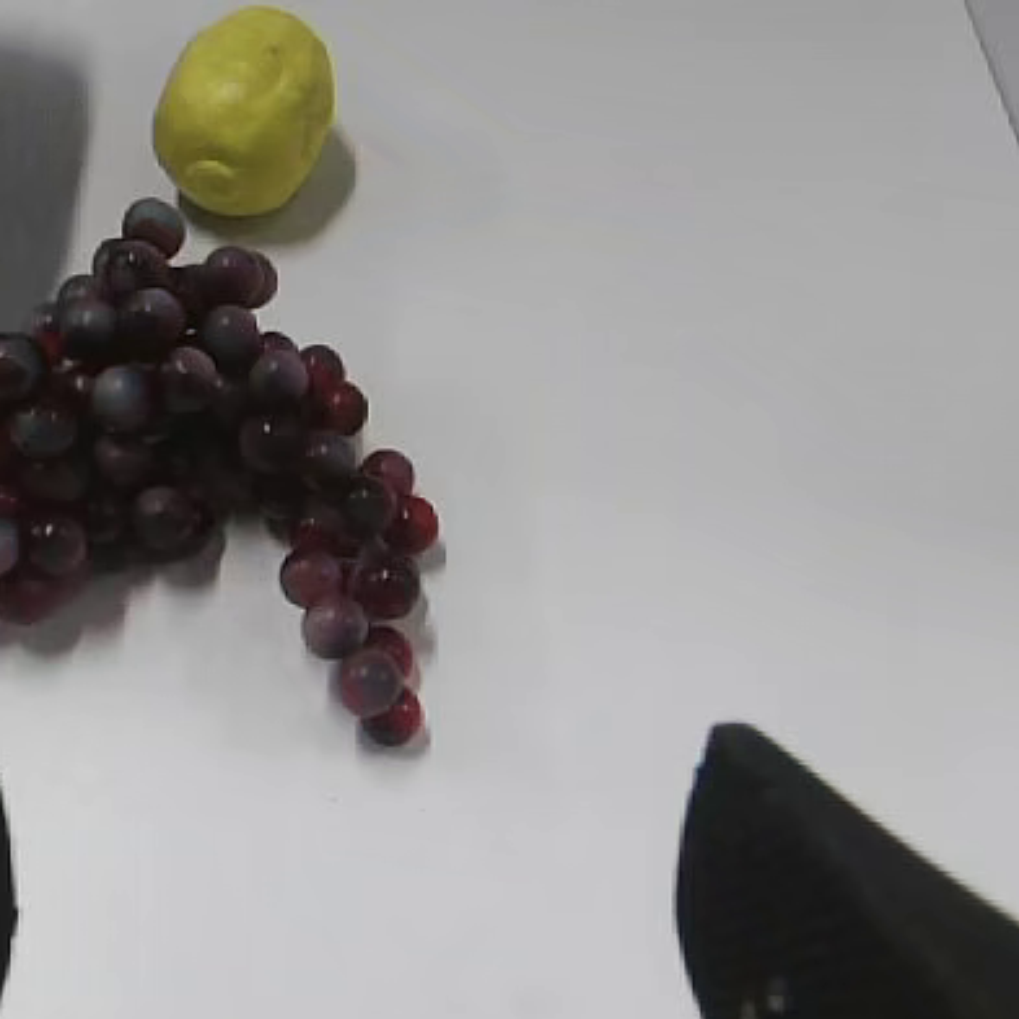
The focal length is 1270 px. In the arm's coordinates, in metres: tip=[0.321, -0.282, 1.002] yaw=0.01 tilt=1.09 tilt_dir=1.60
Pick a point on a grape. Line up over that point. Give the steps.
Grape: at (172, 442)
Going straight down, the gripper lands: below the image
Gap right in the image ≈ -0.061 m
Gap up in the image ≈ 0.232 m
Image right, in the arm's axes = (cos(yaw), sin(yaw)) = (cos(0.01), sin(0.01)) = (1.000, 0.010)
Image up, in the arm's axes = (-sin(yaw), cos(yaw)) = (-0.010, 1.000)
Move = gap right × image right + gap up × image up = -0.061 × (1.000, 0.010) + 0.232 × (-0.010, 1.000) = (-0.063, 0.231) m
Target = tip + move = (0.321, -0.282) + (-0.063, 0.231) = (0.258, -0.051) m
Distance to move = √((-0.063)² + 0.231²) = 0.239 m
Lined up already (within 0.02 m)? 0.239 ≥ 0.02, so no
